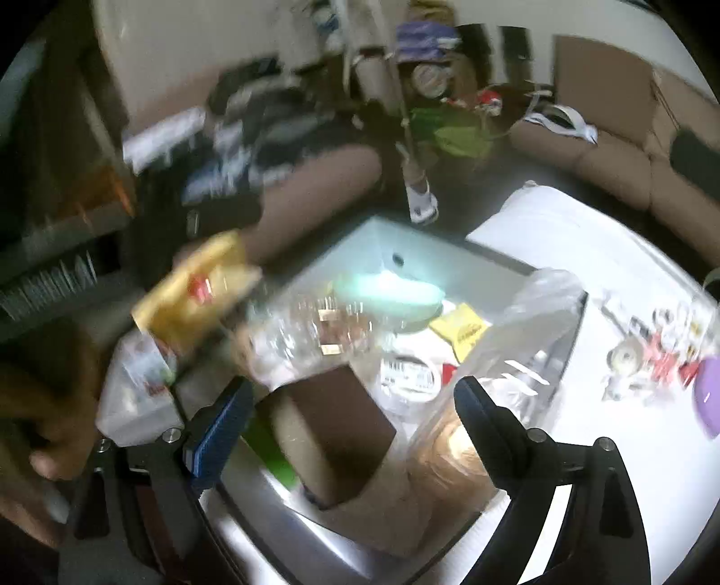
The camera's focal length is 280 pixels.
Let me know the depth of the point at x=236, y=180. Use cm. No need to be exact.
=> 71 cm.
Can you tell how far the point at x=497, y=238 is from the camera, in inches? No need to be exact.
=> 16 in.
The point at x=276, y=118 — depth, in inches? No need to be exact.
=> 28 in.
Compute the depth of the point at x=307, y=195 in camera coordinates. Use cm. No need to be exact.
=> 70 cm.
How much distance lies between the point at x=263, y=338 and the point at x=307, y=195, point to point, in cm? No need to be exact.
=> 55 cm.
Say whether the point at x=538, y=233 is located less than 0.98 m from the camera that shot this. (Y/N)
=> Y.
